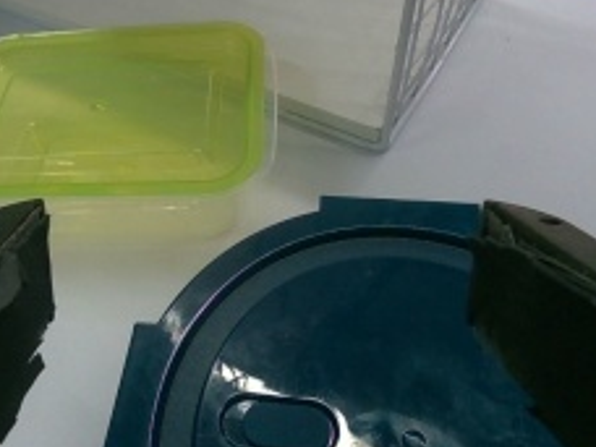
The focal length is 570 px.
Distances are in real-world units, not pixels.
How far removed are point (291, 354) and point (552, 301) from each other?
90mm

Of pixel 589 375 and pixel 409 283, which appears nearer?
pixel 589 375

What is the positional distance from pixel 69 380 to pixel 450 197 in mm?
189

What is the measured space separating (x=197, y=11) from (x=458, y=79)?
0.159 metres

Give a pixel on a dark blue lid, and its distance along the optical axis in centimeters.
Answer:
[390,375], 16.0 centimeters

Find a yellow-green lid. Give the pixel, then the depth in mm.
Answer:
(108, 124), 248 mm

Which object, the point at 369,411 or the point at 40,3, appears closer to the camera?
the point at 369,411

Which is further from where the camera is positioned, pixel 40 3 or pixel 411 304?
pixel 40 3

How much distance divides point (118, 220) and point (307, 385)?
0.491ft

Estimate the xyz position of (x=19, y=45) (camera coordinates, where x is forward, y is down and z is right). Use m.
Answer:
(0.271, -0.092, -0.143)

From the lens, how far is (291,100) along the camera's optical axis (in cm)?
29.8

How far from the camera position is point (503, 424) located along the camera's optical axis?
0.511ft

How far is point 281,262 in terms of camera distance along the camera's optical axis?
0.569 feet

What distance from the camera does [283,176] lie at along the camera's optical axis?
0.941 feet

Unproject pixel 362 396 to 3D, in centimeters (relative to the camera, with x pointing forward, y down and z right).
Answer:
(15.7, 4.6, 1.6)

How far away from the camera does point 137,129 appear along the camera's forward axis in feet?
0.808

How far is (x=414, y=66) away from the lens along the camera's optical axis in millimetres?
312

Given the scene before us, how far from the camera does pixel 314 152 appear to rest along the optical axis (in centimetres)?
29.5

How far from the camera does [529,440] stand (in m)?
0.154
